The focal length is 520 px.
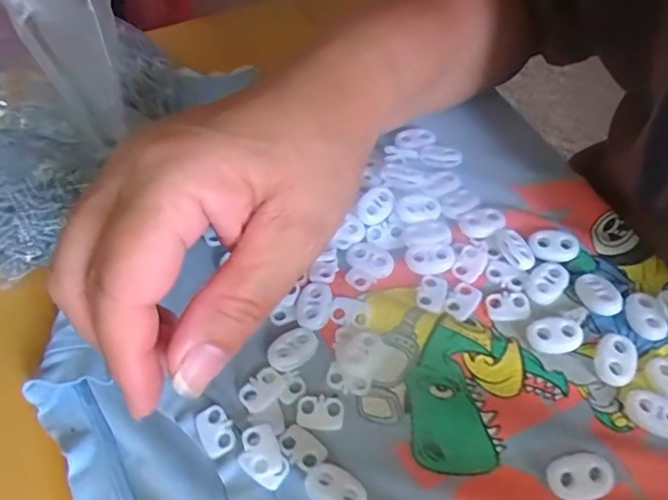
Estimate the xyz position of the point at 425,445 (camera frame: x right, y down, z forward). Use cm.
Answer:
(3.5, 7.4, 19.9)

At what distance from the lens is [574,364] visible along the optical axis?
21.5cm

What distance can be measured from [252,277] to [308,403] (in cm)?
7.6

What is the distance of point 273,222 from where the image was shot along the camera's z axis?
15.7 centimetres

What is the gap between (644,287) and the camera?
9.28 inches

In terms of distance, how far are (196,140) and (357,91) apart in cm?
6.4

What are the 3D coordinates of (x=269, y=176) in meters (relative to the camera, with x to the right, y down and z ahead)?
(-0.019, -0.022, 0.154)

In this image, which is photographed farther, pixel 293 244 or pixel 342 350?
pixel 342 350

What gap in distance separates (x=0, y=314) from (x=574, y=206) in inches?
10.98

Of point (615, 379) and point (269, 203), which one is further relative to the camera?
point (615, 379)

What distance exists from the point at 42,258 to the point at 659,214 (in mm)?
274

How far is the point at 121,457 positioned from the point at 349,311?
105mm

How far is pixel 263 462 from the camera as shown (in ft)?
0.62

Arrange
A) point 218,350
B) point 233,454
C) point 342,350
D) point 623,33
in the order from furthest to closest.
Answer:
1. point 623,33
2. point 342,350
3. point 233,454
4. point 218,350

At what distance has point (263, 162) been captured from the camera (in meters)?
0.15

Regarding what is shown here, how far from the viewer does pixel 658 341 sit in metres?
0.22

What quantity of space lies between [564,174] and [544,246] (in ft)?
0.17

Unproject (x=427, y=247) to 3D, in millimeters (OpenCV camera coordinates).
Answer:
(43, -1, 240)

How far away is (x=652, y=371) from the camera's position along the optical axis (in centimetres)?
20.9

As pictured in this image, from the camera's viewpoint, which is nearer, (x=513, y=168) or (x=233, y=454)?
(x=233, y=454)

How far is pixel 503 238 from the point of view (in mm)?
248

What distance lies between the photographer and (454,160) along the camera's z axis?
0.27m

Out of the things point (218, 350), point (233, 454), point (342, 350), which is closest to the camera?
point (218, 350)
